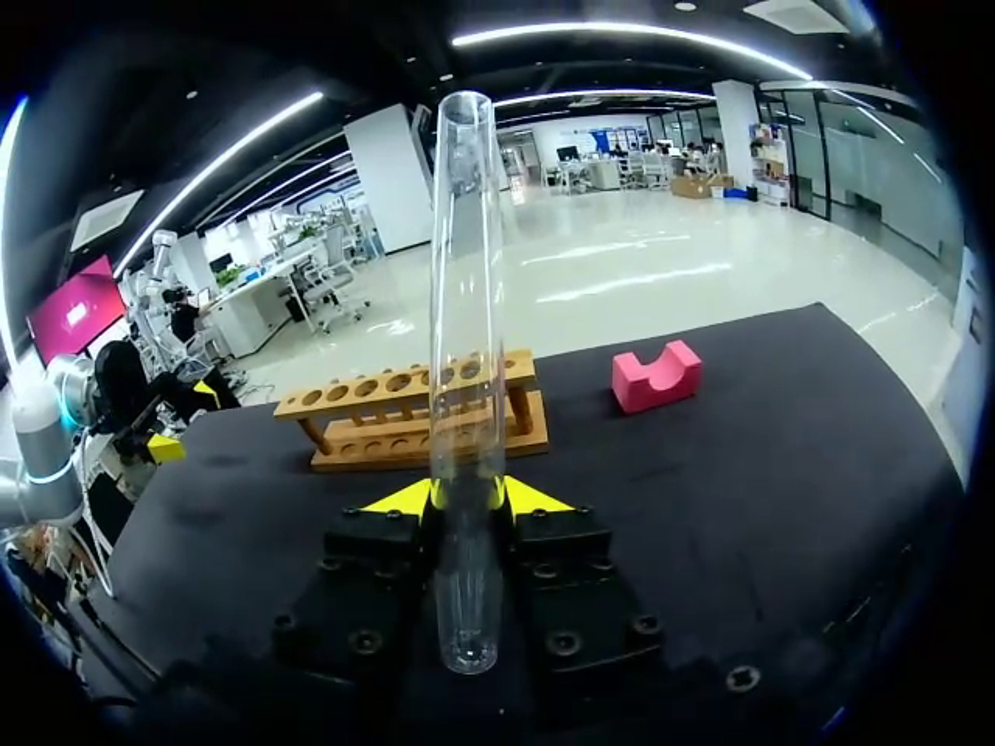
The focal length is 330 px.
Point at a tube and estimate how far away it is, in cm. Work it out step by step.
Location: (468, 348)
Edge pixels: (431, 383), (502, 383)
Apparent size = 502 - 431 = 71 px
Actual size: about 2.1 cm
Distance from the camera = focal length * actual size / apparent size = 330 * 2.1 / 71 = 9.8 cm
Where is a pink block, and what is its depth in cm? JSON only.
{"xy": [669, 379], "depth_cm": 26.4}
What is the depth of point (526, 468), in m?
0.257
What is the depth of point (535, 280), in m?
2.695
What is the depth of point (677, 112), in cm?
444.3
